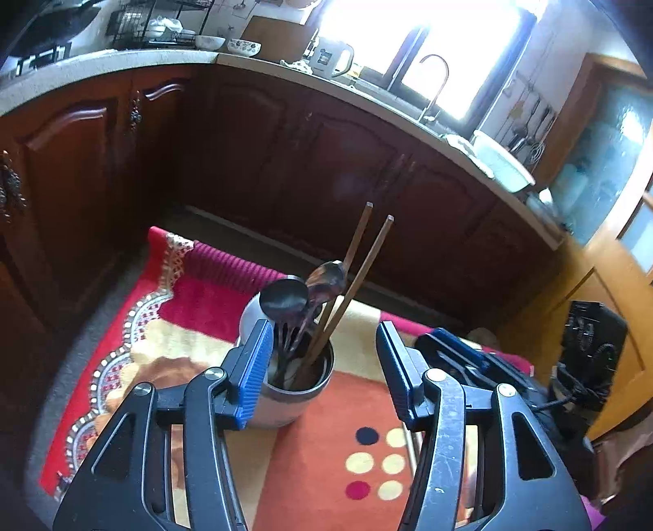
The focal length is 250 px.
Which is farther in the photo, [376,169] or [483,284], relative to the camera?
[483,284]

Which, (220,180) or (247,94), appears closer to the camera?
(247,94)

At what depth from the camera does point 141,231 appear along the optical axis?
784 millimetres

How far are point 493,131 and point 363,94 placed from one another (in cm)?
95.8

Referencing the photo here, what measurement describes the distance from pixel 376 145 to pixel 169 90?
73.3cm

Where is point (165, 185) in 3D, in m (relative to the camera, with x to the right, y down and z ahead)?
(-0.637, -0.332, 0.838)

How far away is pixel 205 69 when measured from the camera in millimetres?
627

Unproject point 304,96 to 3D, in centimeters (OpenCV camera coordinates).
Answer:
(-6.5, -58.3, 71.5)

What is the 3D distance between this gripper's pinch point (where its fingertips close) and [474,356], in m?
0.117

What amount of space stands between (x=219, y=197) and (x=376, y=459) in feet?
3.602

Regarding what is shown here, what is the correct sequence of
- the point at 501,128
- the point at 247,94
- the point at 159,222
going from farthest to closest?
the point at 501,128 → the point at 159,222 → the point at 247,94

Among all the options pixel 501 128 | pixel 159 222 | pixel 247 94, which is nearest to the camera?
pixel 247 94

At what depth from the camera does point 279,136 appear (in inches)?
32.39

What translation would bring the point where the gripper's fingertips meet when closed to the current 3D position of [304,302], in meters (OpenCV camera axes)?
(-0.014, -0.009, 0.058)

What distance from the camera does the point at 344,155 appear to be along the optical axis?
0.845 meters

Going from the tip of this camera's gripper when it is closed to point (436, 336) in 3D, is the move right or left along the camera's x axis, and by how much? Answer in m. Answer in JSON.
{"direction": "right", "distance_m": 0.082}

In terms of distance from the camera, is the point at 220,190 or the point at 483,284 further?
the point at 483,284

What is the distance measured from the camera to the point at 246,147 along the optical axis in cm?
86.2

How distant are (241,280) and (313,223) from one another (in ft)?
2.495

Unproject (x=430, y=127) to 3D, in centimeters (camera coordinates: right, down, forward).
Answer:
(52.2, -68.2, 100.7)

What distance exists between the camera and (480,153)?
0.861 metres

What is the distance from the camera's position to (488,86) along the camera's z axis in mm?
935

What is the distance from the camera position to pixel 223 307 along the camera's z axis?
0.321 meters

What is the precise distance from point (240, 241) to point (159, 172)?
0.486 meters

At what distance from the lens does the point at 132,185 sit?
0.611 metres

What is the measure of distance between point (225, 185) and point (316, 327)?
957 mm

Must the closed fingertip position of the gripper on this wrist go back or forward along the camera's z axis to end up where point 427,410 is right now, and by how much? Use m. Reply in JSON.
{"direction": "back", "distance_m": 0.063}
